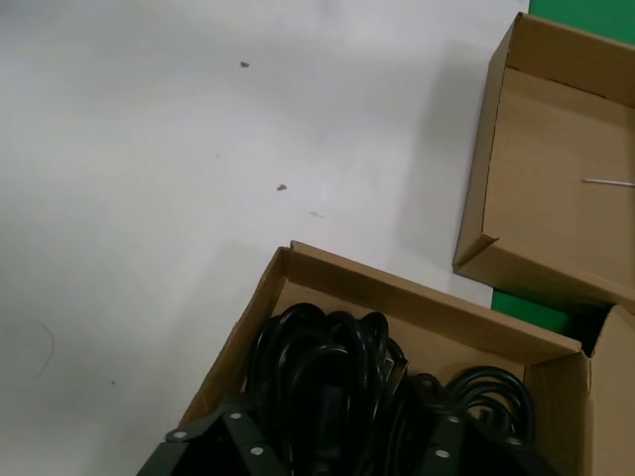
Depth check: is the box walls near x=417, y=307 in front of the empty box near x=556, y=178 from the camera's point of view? Yes
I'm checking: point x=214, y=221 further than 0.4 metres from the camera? No
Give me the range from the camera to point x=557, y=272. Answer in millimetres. Maybe 238 millimetres.
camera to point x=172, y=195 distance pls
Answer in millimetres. Approximately 295 millimetres.
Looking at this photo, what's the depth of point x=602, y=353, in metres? It's 0.220 metres away.
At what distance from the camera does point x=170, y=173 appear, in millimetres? It's roughly 303 millimetres from the lens.
